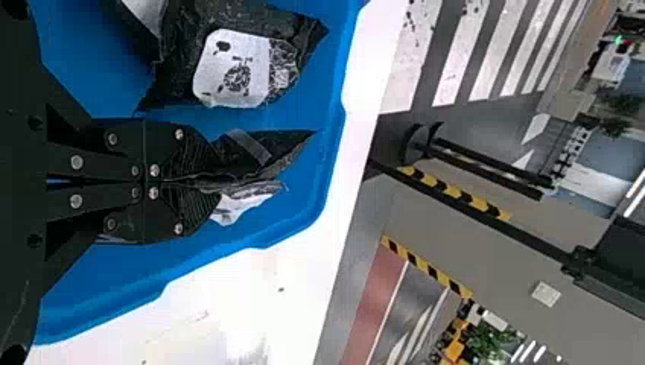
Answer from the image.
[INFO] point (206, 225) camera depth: 27 cm
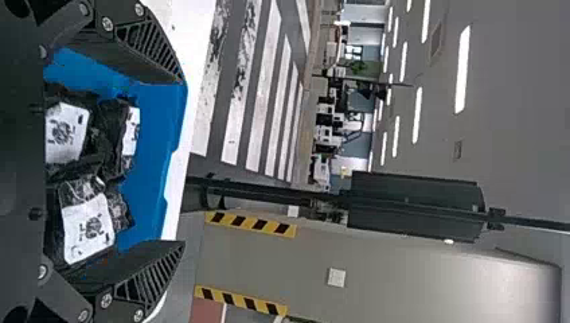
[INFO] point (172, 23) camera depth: 55 cm
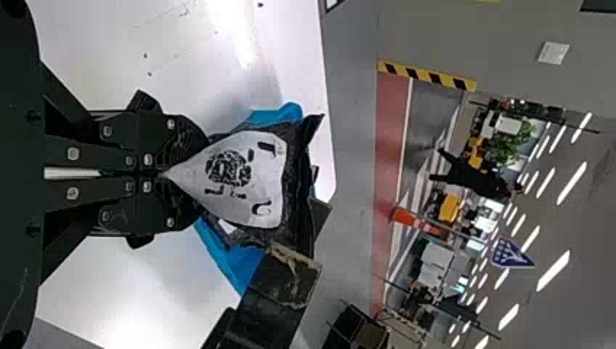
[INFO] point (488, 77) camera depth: 219 cm
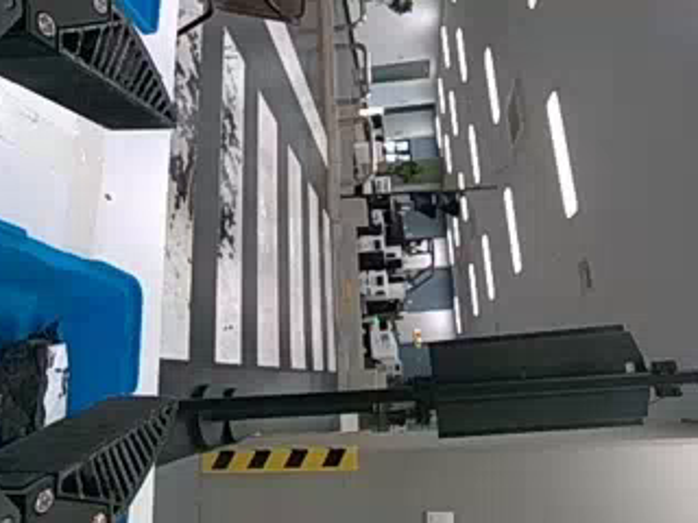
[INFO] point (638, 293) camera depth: 336 cm
